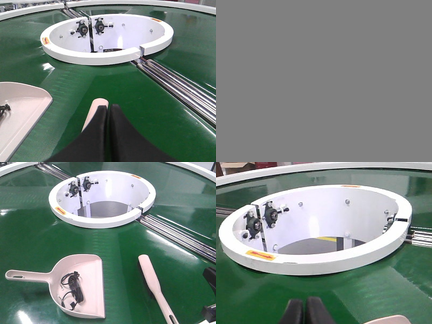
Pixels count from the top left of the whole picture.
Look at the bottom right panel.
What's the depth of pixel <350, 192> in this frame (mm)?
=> 1101 millimeters
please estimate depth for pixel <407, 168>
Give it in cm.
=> 150 centimeters
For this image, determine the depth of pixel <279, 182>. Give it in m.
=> 1.44 meters
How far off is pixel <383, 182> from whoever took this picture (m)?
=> 1.29 meters
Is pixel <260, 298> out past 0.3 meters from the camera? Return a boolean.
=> true
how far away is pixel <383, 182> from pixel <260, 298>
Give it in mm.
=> 948 millimeters
